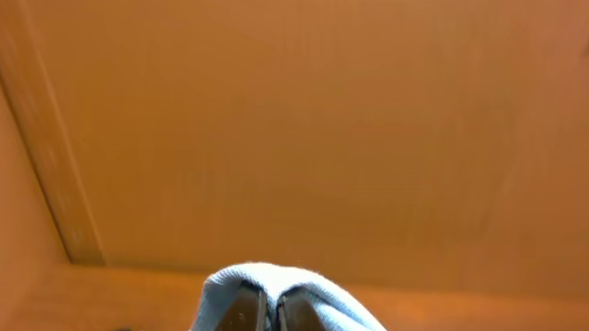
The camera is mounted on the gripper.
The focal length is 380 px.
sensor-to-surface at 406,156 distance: 69.1 centimetres
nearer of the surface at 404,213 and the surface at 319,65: the surface at 319,65
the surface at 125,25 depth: 57.8 centimetres
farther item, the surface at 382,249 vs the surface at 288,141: the surface at 382,249
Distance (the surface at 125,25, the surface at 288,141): 32.6 centimetres
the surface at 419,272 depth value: 84.7 centimetres
